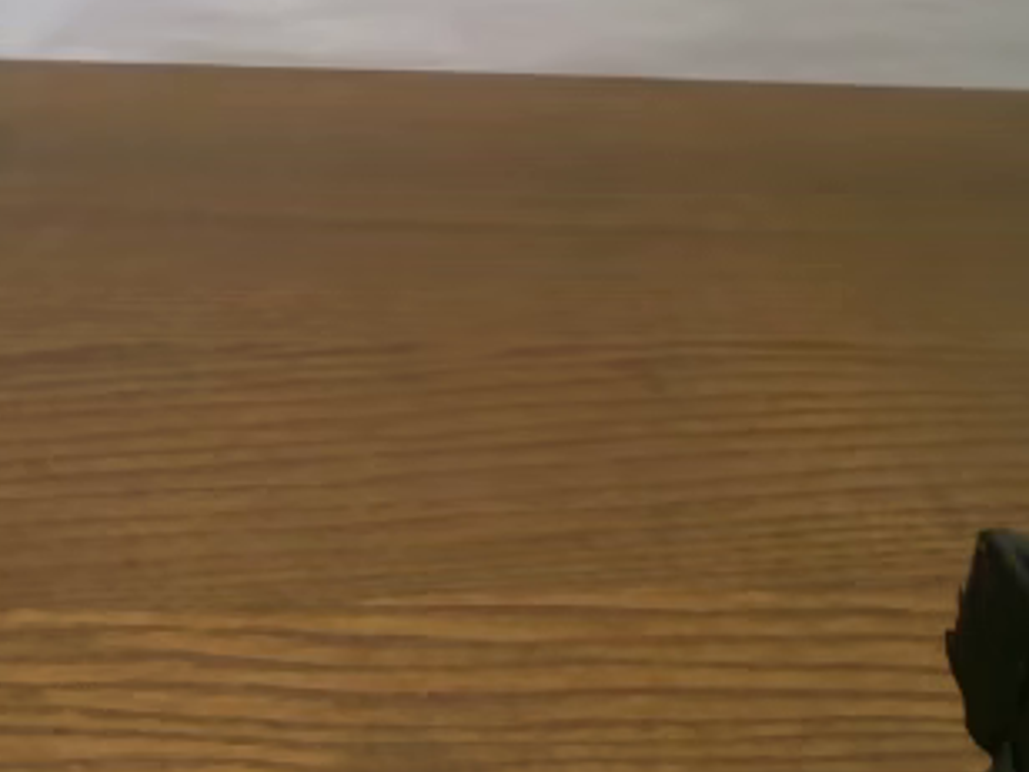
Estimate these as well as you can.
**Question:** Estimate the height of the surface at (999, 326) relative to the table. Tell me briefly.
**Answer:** Its height is 0.000 m.

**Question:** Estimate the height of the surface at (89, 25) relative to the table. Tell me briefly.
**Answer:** It's 0.022 m up.

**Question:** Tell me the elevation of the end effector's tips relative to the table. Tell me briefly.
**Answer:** The drop is 0.172 m.

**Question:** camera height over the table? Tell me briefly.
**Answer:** The camera is at 0.248 m.

